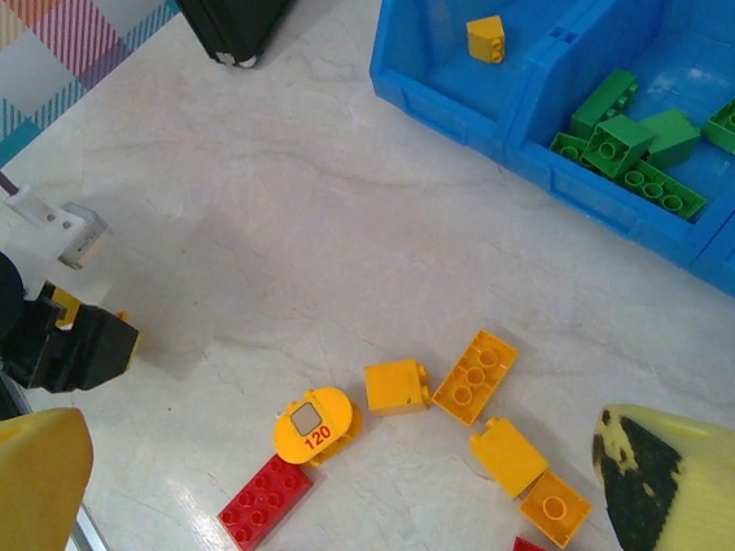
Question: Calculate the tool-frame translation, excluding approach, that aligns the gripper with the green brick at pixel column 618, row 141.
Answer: The sideways and vertical offset from the gripper's axis to the green brick at pixel column 618, row 141 is 0.212 m right and 0.028 m down.

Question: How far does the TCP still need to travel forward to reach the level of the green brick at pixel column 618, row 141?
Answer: The fingertips would come level with the green brick at pixel column 618, row 141 after a forward move of 0.307 m.

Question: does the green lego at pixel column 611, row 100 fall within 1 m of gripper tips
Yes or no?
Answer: Yes.

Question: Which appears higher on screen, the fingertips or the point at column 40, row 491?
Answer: The fingertips are higher in the frame.

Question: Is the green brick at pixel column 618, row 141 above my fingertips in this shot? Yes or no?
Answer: Yes.

